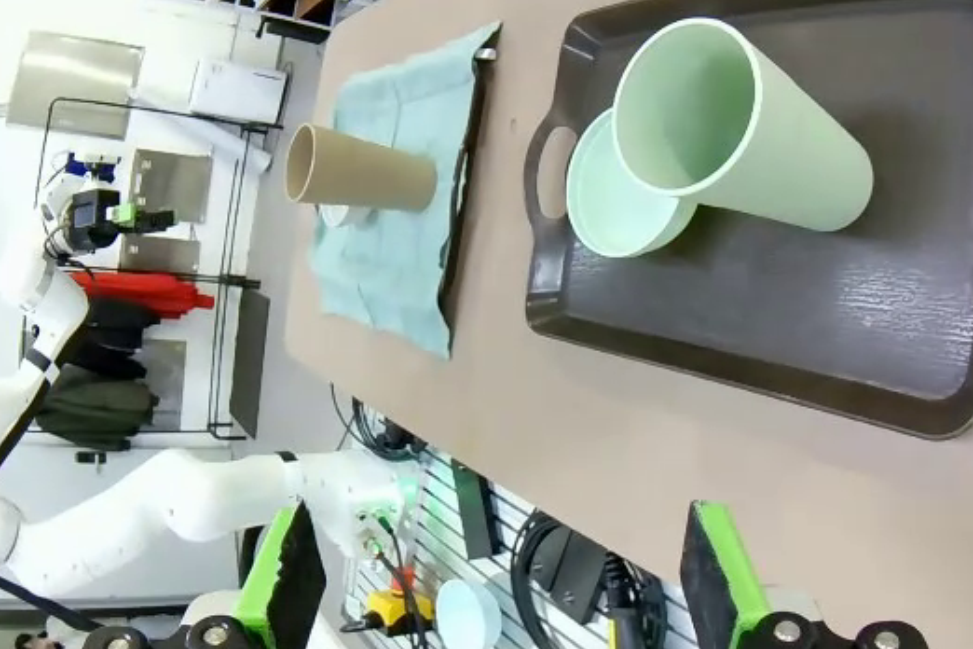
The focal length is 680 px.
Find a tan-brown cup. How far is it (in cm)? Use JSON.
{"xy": [336, 170], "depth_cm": 66.0}
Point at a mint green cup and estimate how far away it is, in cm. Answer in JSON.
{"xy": [716, 129], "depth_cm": 36.1}
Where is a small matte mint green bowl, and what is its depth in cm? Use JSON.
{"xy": [621, 219], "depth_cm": 48.0}
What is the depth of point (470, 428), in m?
0.69
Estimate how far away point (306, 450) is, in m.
3.33
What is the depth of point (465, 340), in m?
0.71
